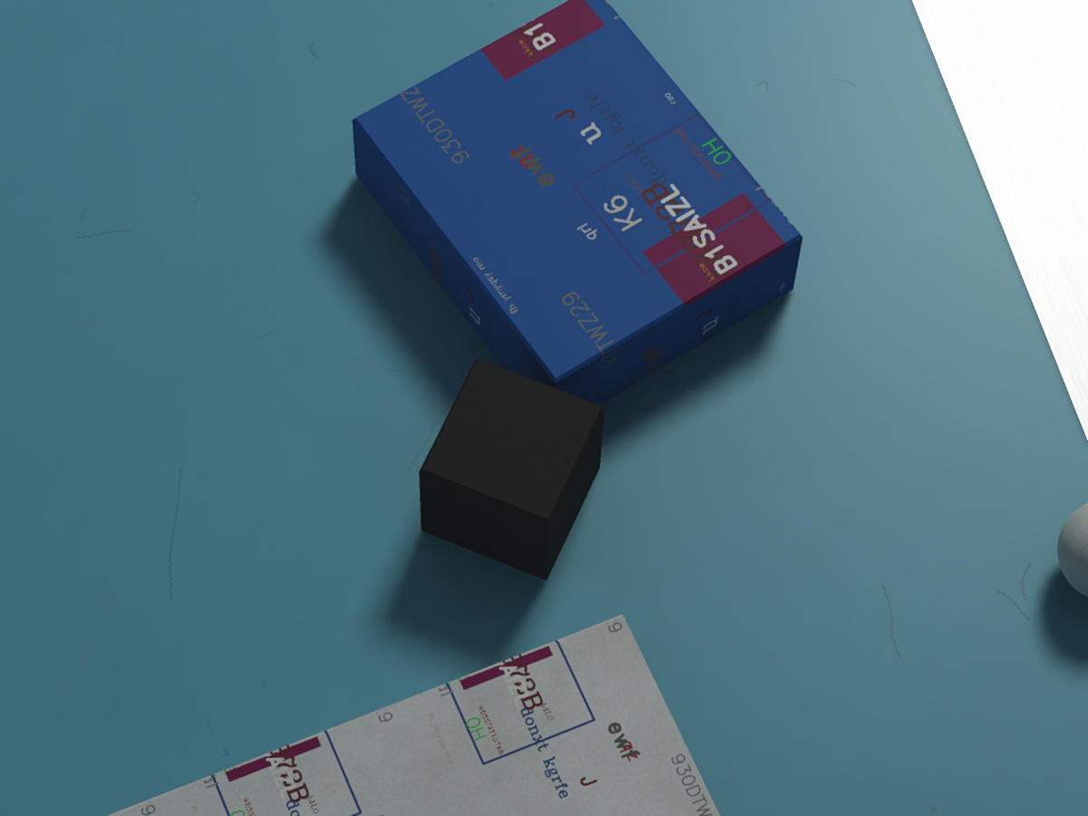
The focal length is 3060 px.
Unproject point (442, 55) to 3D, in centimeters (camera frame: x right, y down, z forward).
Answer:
(-2.7, -9.6, 83.0)

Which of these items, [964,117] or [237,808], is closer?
[237,808]

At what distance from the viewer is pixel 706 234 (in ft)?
2.53

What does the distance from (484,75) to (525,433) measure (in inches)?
4.26

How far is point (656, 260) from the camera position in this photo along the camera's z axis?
2.521ft

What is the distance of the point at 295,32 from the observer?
2.730 feet

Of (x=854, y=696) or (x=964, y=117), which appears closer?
(x=854, y=696)

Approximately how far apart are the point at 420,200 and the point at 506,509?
0.299 feet

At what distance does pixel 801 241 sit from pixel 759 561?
8.2 cm

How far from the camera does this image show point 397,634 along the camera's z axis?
75.0cm

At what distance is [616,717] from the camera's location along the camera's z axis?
730mm

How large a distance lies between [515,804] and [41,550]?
137mm

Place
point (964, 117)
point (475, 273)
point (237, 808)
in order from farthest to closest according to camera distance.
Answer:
point (964, 117) → point (475, 273) → point (237, 808)

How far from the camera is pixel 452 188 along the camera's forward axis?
2.549 ft

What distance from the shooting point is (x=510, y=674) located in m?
0.73

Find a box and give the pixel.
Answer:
[576,203]

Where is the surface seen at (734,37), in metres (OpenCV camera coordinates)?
(0.052, -0.101, 0.834)

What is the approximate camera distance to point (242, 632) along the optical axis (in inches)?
29.51
